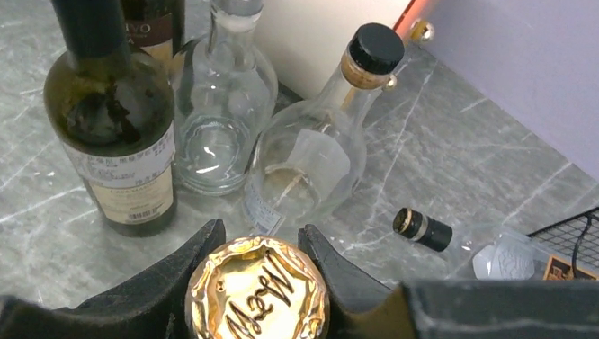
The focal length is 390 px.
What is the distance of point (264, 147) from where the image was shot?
320 mm

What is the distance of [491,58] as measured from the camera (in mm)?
564

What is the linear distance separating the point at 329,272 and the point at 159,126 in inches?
6.85

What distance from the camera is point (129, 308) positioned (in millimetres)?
66

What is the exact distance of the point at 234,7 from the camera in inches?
9.30

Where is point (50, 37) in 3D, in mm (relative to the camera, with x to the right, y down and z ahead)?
(-294, -156, 449)

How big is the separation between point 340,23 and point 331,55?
2.8cm

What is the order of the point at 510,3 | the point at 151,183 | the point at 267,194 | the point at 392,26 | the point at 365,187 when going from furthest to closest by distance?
the point at 510,3, the point at 365,187, the point at 267,194, the point at 392,26, the point at 151,183

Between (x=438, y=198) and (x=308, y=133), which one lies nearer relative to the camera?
(x=308, y=133)

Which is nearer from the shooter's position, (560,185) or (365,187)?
(365,187)

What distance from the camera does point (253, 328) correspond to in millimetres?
81

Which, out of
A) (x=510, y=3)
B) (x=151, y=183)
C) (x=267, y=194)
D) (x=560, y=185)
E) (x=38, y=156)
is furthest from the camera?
(x=560, y=185)

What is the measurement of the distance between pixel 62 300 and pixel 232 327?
1.094ft

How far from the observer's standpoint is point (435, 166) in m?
0.514

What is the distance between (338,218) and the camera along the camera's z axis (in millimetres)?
445

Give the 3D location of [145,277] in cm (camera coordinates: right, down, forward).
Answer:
(-3.6, 2.5, 8.9)

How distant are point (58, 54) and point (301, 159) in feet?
1.103

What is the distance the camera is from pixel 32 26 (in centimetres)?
44.9

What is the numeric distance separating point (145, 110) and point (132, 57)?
29 mm

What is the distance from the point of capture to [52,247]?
1.151ft

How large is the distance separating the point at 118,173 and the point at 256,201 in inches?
5.26

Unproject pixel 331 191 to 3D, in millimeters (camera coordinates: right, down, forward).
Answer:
(26, 19, 328)

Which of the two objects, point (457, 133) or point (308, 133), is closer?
point (308, 133)
